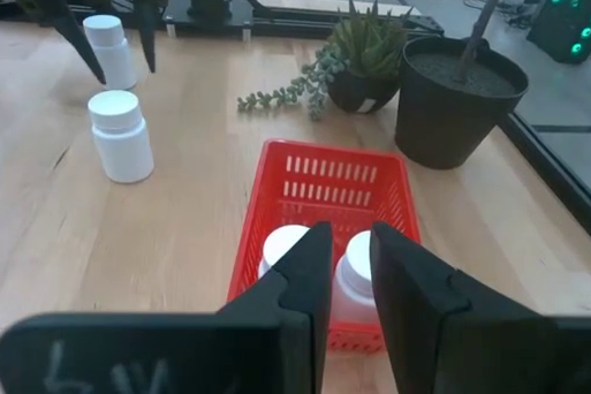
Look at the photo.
Would someone who claims the white cap @ 104,30 lies left of the image centre be mistaken? Answer: no
Seen from the camera, to align the gripper with the white cap @ 104,30, should I move the gripper left or right? Answer: left
